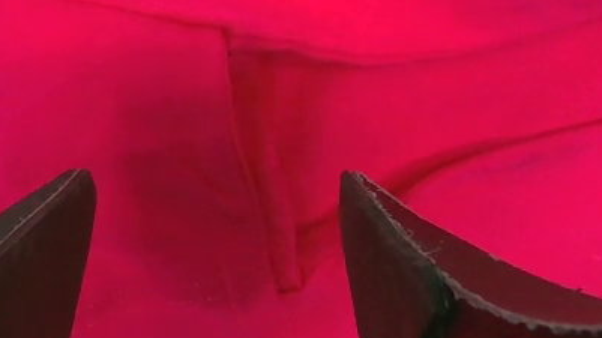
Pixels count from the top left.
From where this photo was taken, how far away is the cloth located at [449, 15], in millimeters? Just the number.
Answer:
188
So is the cloth left of the fingers, or right of them?
Answer:
right
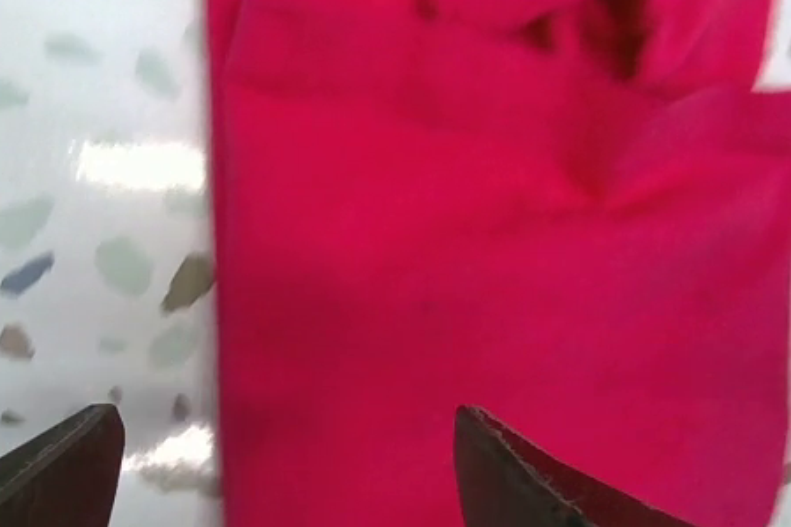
From where this photo was taken, how far away is the cloth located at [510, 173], in millimeters? Just the number.
Answer:
232
So is the cloth left of the fingers, or right of them?
Answer:
right
